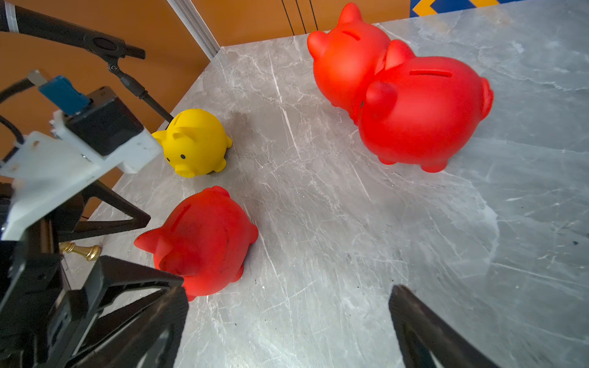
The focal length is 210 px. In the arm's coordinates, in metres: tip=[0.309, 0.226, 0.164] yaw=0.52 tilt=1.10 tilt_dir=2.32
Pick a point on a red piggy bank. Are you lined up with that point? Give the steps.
Red piggy bank: at (199, 244)
Spot straight below the gripper: (348, 314)
Error right in the image ≈ -0.129 m
Error up in the image ≈ 0.056 m
Image right, in the arm's axes = (cos(yaw), sin(yaw)) = (cos(0.52), sin(0.52)) = (0.868, 0.497)
Image up, in the arm's axes = (-sin(yaw), cos(yaw)) = (-0.497, 0.868)
Move = error right * image right + error up * image up = -0.129 * (0.868, 0.497) + 0.056 * (-0.497, 0.868) = (-0.140, -0.016) m
New position = tip + move = (0.309, 0.226) + (-0.140, -0.016) = (0.169, 0.210) m
Distance to move = sqrt((-0.140)^2 + (-0.016)^2) = 0.141 m
Lined up (within 0.02 m)? 0.141 >= 0.02, so no
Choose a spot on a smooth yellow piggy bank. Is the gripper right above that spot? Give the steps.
Smooth yellow piggy bank: at (195, 142)
Spot straight below the gripper: (348, 314)
Error right in the image ≈ -0.193 m
Error up in the image ≈ 0.218 m
Image right, in the arm's axes = (cos(yaw), sin(yaw)) = (cos(0.52), sin(0.52)) = (0.868, 0.497)
Image up, in the arm's axes = (-sin(yaw), cos(yaw)) = (-0.497, 0.868)
Move = error right * image right + error up * image up = -0.193 * (0.868, 0.497) + 0.218 * (-0.497, 0.868) = (-0.276, 0.093) m
New position = tip + move = (0.309, 0.226) + (-0.276, 0.093) = (0.033, 0.319) m
Distance to move = sqrt((-0.276)^2 + 0.093^2) = 0.291 m
Lined up (within 0.02 m)? 0.291 >= 0.02, so no
